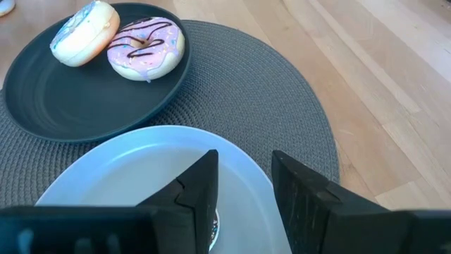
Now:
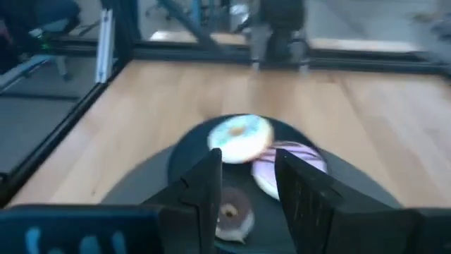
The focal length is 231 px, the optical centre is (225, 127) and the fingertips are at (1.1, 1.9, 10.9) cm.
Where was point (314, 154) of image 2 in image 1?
[166, 22]
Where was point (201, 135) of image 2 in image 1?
[43, 47]
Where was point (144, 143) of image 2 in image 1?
out of view
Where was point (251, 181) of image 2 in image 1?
[117, 77]
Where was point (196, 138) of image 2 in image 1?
[41, 52]
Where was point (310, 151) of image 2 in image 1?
[162, 20]
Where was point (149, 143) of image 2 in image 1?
out of view
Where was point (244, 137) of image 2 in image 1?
[79, 27]
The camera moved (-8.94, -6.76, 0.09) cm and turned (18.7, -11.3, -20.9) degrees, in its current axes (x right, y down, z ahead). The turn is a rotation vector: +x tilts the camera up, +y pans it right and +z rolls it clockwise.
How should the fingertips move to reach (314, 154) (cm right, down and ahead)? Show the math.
Same point in image 1: (166, 22)
Lens distortion: small
Corrected for the turn = (166, 22) rotated by (-18.7, 11.3, 20.9) degrees = (239, 99)
Shift in x = 239 - 314 = -75 px
Pixels from centre = 239 - 225 = 14 px
Depth = (focal length * move right - pixels from centre * move ahead) / shift = (231 * (-8.94) - 14 * 0.09) / (-75) = (-2065.14 - 1.26) / (-75) = -2066.4 / (-75) = 27.6 cm
Right of the camera ≈ 10.8 cm
Down from the camera ≈ 3.3 cm
Offset = (right, down, depth) - fingertips = (10.8, 3.3, 27.6) - (1.1, 1.9, 10.9) = (9.7, 1.4, 16.7) cm
Would closing now pinch that exact spot? no
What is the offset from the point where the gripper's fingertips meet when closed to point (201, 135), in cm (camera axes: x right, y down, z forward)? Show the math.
Same point in image 1: (43, 47)
Lens distortion: small
Corrected for the turn = (43, 47) rotated by (-18.7, 11.3, 20.9) degrees = (138, 87)
Shift in x = 138 - 201 = -63 px
Pixels from centre = 138 - 225 = -87 px
Depth = (focal length * move right - pixels from centre * move ahead) / shift = (231 * (-8.94) - (-87) * 0.09) / (-63) = (-2065.14 - (-7.83)) / (-63) = -2057.31 / (-63) = 32.7 cm
Right of the camera = (x - centre x) * depth / focal length = (201 - 225) * 32.7 / 231 = -3.4 cm
Down from the camera = (y - centre y) * depth / focal length = (135 - 127) * 32.7 / 231 = 1.1 cm
Offset = (right, down, depth) - fingertips = (-3.4, 1.1, 32.7) - (1.1, 1.9, 10.9) = (-4.5, -0.8, 21.8) cm
Would closing now pinch that exact spot? no
